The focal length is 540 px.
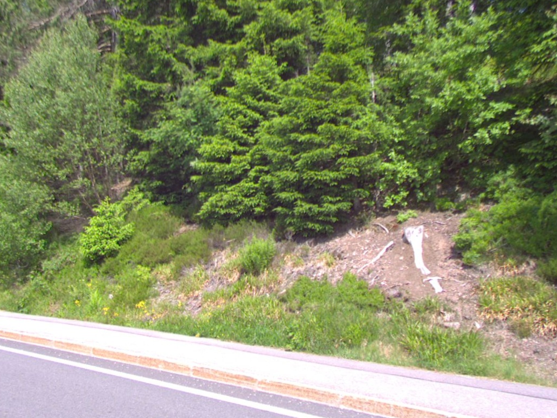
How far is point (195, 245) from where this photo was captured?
12.2m

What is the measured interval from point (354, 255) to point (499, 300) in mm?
2878

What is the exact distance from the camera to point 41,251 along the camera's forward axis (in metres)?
15.7

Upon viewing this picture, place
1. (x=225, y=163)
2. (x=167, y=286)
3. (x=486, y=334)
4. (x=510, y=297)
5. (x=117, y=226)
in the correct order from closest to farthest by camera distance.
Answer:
(x=486, y=334) → (x=510, y=297) → (x=167, y=286) → (x=225, y=163) → (x=117, y=226)

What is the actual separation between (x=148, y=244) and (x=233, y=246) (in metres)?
2.34

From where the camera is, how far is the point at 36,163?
667 inches

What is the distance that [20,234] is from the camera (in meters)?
15.5

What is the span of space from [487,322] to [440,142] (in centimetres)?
470

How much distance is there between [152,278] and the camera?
12.0m

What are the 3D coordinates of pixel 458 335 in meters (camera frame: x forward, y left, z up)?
(7.64, -2.47, -1.71)

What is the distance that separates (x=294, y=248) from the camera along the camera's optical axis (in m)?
10.9

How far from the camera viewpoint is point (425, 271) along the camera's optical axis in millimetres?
9249

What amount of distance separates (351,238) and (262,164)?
2923mm

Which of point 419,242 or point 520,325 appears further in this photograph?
point 419,242

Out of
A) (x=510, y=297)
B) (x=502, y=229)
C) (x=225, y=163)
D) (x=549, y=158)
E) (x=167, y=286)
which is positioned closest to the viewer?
(x=510, y=297)

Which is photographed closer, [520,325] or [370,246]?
[520,325]

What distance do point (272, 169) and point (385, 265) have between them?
355 cm

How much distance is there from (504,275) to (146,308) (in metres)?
6.58

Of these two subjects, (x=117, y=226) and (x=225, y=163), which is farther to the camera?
(x=117, y=226)

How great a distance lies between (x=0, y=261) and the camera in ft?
56.7

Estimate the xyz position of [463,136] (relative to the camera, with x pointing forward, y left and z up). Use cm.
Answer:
(1134, -368, 141)

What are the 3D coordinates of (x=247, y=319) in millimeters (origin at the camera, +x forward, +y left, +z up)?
(9265, 542, -1874)

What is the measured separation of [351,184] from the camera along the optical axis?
11.0m
